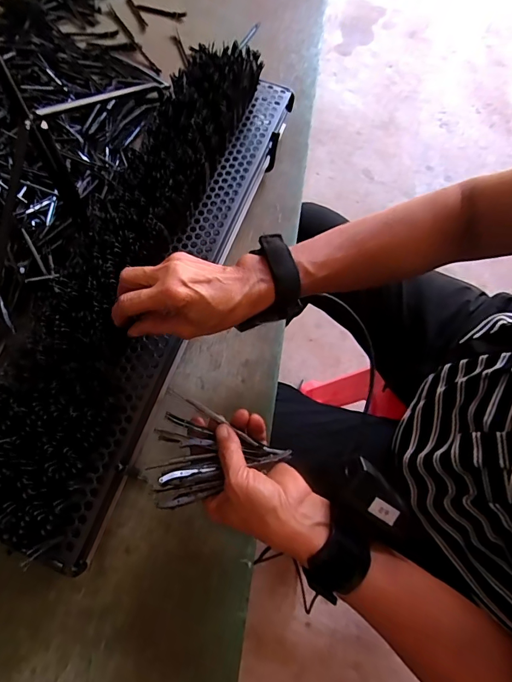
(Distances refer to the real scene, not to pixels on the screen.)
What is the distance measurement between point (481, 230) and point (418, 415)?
0.196 meters

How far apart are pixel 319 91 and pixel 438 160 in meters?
0.438

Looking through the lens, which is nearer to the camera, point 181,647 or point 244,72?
point 181,647

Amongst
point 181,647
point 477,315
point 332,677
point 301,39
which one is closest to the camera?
point 181,647

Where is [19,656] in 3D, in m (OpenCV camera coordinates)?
(-0.225, 0.297, 0.353)

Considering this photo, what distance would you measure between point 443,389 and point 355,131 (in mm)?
1140

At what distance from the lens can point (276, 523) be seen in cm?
30.5

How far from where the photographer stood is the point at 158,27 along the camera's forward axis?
0.623 meters

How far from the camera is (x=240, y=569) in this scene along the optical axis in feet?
1.313

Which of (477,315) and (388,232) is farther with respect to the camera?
(477,315)

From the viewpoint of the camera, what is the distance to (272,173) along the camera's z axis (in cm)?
55.6

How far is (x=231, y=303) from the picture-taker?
33.5 cm

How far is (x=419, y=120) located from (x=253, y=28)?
2.959 ft

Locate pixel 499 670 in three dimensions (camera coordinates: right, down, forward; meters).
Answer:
(0.155, 0.215, 0.294)

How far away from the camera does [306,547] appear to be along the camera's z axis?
30.4 centimetres

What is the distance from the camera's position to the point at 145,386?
1.267 feet

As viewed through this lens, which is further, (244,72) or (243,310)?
(244,72)

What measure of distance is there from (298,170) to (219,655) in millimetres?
568

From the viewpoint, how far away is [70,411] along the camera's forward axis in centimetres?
32.1

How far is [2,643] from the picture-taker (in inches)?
14.00

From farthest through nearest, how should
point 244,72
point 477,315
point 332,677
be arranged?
1. point 332,677
2. point 477,315
3. point 244,72

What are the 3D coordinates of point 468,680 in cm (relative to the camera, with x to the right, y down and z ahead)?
(13.4, 22.2, 29.1)

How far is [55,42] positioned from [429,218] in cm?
63.4
